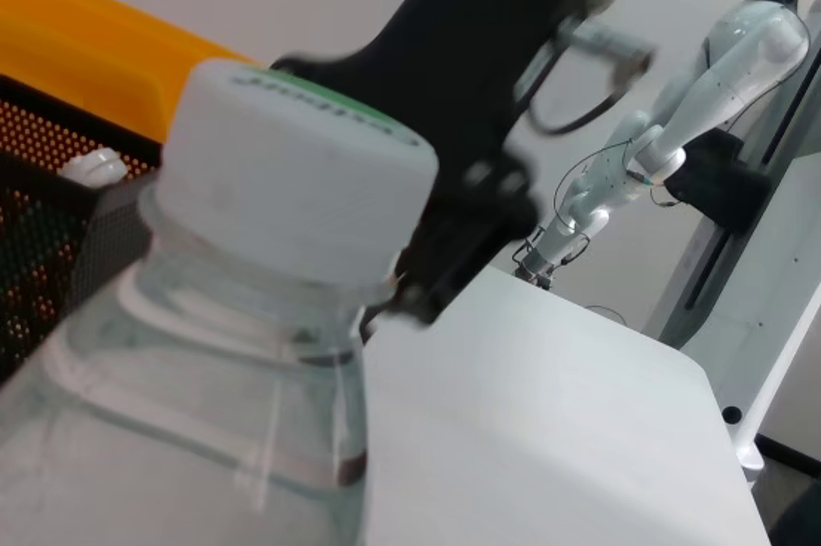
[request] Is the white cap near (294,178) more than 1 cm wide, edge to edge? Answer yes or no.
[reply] yes
